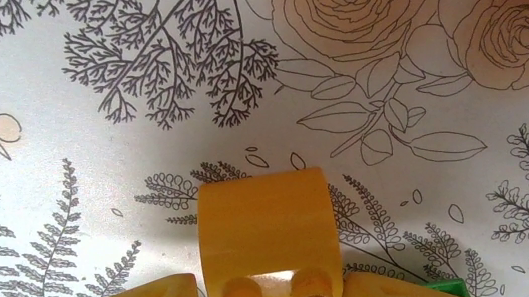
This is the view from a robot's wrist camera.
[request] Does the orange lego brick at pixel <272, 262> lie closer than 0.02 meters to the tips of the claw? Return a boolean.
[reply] true
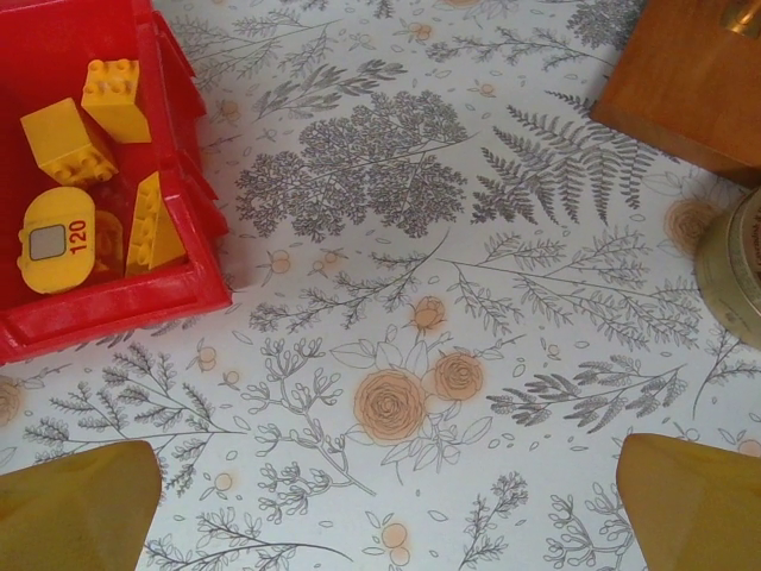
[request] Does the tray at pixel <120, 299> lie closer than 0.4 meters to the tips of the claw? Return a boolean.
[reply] true
